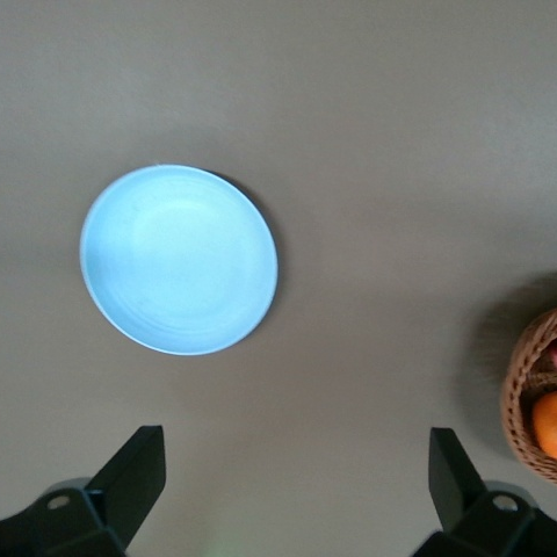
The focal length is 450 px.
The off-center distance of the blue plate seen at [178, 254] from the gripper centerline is 0.146 meters left.
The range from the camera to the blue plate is 0.475 meters.
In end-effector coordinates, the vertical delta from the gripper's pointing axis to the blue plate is 0.065 meters up.
